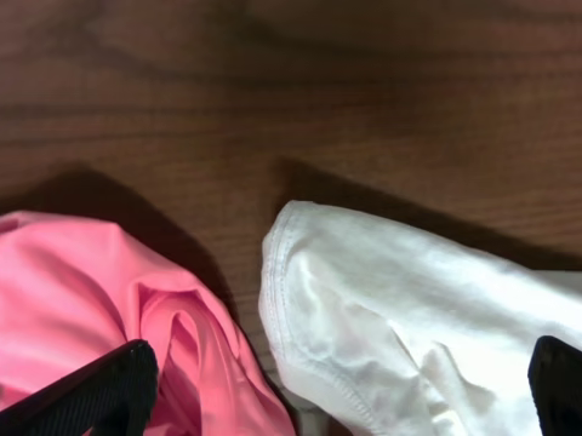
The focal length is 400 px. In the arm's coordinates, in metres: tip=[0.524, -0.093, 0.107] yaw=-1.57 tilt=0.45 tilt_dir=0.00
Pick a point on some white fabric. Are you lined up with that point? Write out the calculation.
White fabric: at (406, 316)
Spot straight below the gripper: (332, 293)
Offset right in the image ≈ 0.034 m
Offset up in the image ≈ -0.010 m
Image right, in the arm's axes = (cos(yaw), sin(yaw)) = (cos(-1.57), sin(-1.57)) = (0.001, -1.000)
Image up, in the arm's axes = (-sin(yaw), cos(yaw)) = (1.000, 0.001)
Move = offset right · image right + offset up · image up = 0.034 · (0.001, -1.000) + (-0.010) · (1.000, 0.001) = (-0.010, -0.034) m
New position = tip + move = (0.524, -0.093) + (-0.010, -0.034) = (0.514, -0.127) m
Length of the move = √((-0.010)² + (-0.034)²) = 0.035 m
Lined up (within 0.02 m)? 0.035 ≥ 0.02, so no
